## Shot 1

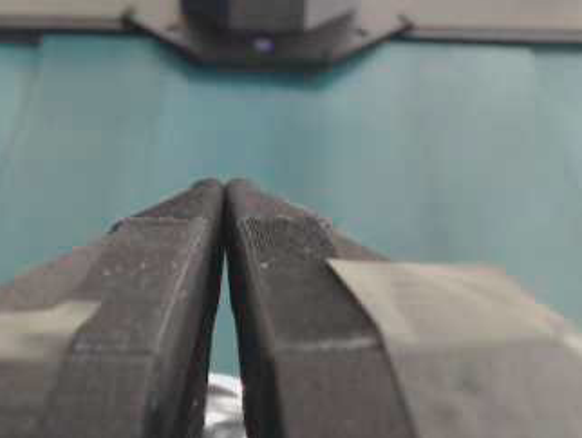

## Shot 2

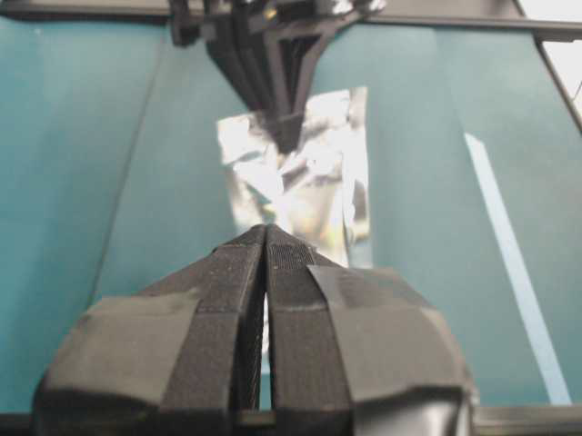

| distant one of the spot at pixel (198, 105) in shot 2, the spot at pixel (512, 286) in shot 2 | the spot at pixel (198, 105) in shot 2 |
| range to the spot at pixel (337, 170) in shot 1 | 24.3 in |
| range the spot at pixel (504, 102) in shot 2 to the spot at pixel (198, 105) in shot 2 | 12.2 in |
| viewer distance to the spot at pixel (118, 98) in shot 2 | 22.7 in |
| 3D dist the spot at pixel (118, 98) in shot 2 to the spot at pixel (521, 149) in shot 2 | 15.4 in |
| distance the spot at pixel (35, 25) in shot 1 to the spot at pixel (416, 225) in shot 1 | 11.9 in |
